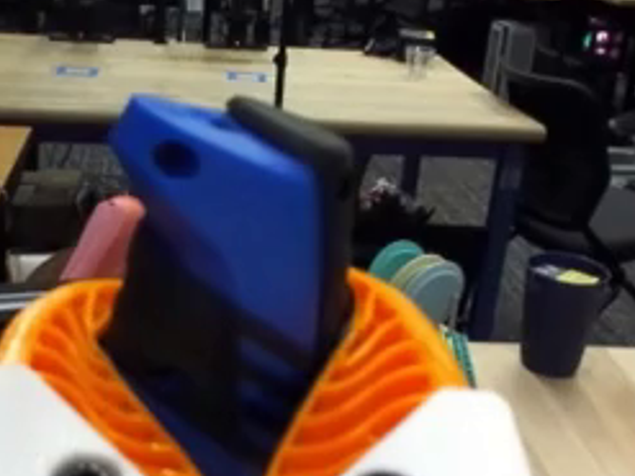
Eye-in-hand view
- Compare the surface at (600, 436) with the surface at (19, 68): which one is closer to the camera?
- The surface at (600, 436), it seems.
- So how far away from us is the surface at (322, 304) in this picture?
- Maybe 13.6 centimetres.
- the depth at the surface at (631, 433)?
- I'd estimate 83.5 centimetres.
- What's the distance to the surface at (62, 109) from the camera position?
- Close to 195.3 centimetres.
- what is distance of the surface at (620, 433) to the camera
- Maybe 83.4 centimetres.
